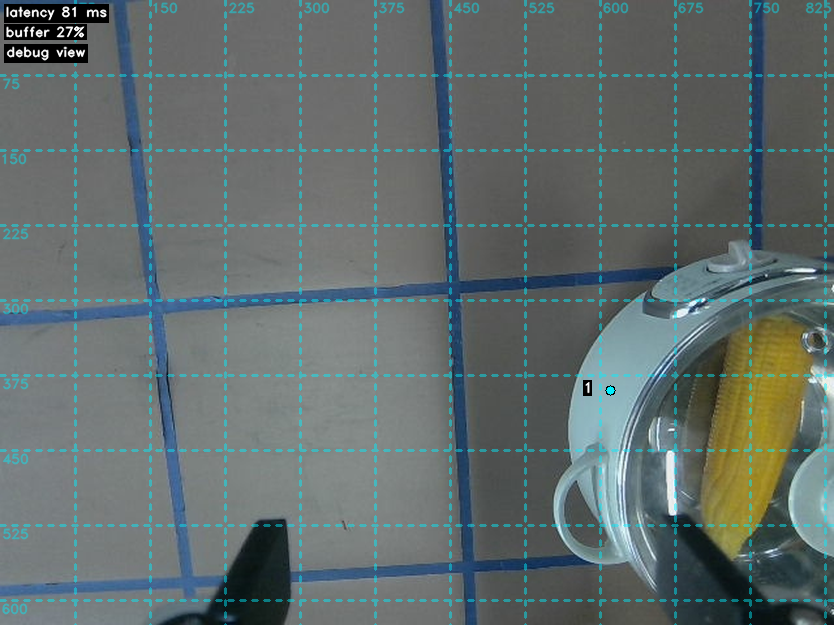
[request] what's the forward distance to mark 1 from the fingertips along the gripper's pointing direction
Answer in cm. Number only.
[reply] 22.3
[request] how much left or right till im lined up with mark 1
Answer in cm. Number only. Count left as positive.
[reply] -10.8
